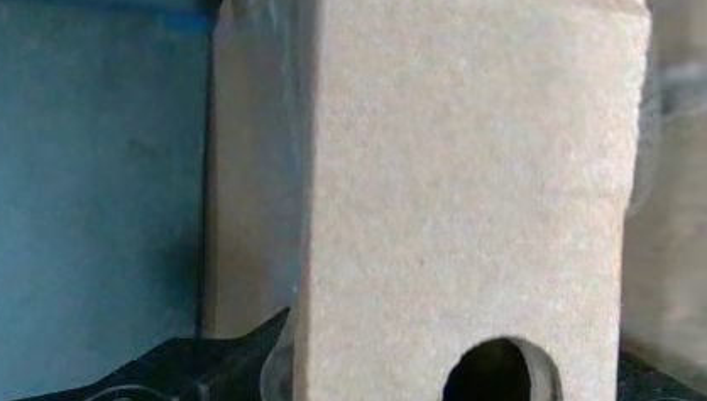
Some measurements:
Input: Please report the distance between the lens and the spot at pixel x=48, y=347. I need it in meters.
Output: About 0.226 meters.
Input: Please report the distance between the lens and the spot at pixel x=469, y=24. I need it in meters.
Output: About 0.103 meters.
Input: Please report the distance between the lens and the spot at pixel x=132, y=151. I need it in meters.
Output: About 0.231 meters.
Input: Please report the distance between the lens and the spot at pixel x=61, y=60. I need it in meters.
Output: About 0.223 meters.
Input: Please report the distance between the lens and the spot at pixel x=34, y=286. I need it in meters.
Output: About 0.224 meters.
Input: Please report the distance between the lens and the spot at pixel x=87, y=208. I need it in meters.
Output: About 0.228 meters.
